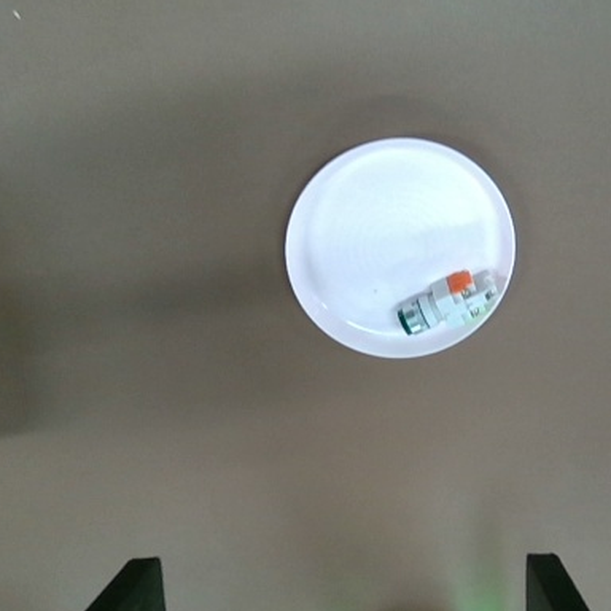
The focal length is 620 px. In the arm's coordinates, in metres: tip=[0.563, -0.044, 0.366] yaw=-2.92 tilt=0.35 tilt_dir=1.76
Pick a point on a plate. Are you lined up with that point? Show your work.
Plate: at (366, 237)
Where the gripper would land: (371, 212)
Offset right in the image: about -0.004 m
Offset up in the image: about -0.022 m
Image right, in the arm's axes = (cos(yaw), sin(yaw)) = (cos(-2.92), sin(-2.92)) = (-0.976, -0.220)
Image up, in the arm's axes = (-sin(yaw), cos(yaw)) = (0.220, -0.976)
Move = offset right * image right + offset up * image up = -0.004 * (-0.976, -0.220) + (-0.022) * (0.220, -0.976) = (-0.001, 0.022) m
Goal = tip + move = (0.563, -0.044) + (-0.001, 0.022) = (0.562, -0.022) m
Distance to move = sqrt((-0.001)^2 + 0.022^2) = 0.022 m
Lined up (within 0.02 m)? 0.022 >= 0.02, so no
